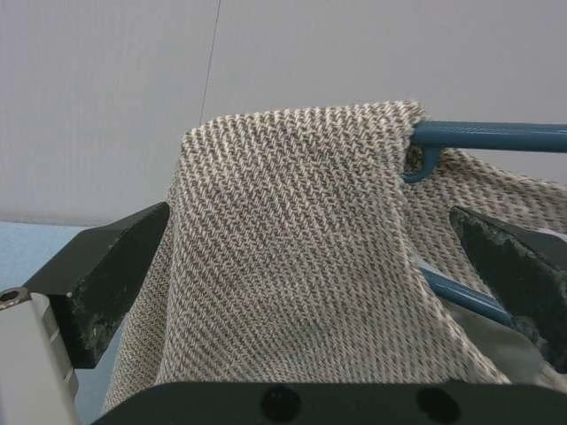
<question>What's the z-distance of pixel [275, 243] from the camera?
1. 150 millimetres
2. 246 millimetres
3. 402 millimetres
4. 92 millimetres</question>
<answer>1</answer>
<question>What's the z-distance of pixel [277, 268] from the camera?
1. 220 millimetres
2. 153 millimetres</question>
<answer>2</answer>
